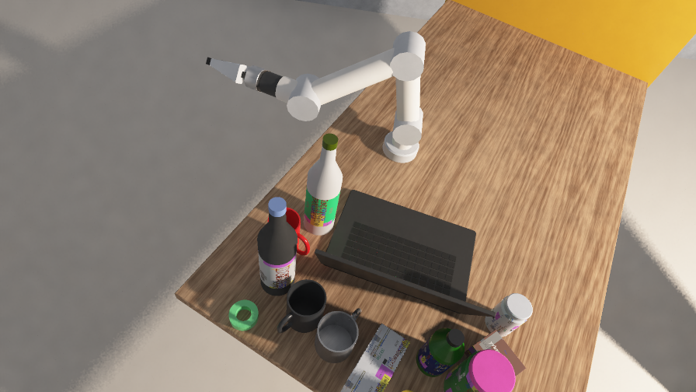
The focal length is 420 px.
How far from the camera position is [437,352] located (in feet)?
2.58

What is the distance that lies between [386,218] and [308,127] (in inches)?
52.98

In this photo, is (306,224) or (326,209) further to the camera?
(306,224)

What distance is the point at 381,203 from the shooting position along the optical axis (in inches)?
43.37

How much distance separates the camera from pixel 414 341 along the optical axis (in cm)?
91.1

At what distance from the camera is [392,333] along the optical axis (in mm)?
843

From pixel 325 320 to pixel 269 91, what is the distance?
1.832 ft

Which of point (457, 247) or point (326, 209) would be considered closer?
point (326, 209)

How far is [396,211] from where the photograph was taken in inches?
43.00

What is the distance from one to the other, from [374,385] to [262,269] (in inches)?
12.14

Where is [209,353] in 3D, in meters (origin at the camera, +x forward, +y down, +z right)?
(1.563, 0.583, -0.514)

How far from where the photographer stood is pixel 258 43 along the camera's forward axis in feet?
8.82

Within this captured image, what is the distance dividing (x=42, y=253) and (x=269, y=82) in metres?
1.34

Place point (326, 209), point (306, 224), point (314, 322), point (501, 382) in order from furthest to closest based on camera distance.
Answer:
1. point (306, 224)
2. point (326, 209)
3. point (314, 322)
4. point (501, 382)

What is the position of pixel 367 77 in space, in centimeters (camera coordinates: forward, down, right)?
(98.0, -27.5, 4.4)

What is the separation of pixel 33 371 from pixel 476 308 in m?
1.54

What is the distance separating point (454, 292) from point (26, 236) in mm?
1745

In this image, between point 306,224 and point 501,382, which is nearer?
point 501,382

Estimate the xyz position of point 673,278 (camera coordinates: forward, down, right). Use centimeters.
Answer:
(204.0, 40.0, 157.2)

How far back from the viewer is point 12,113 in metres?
2.09

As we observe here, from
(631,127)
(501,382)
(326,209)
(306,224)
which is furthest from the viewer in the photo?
(631,127)

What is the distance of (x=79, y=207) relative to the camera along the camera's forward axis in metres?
1.84

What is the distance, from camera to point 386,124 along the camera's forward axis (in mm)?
1297
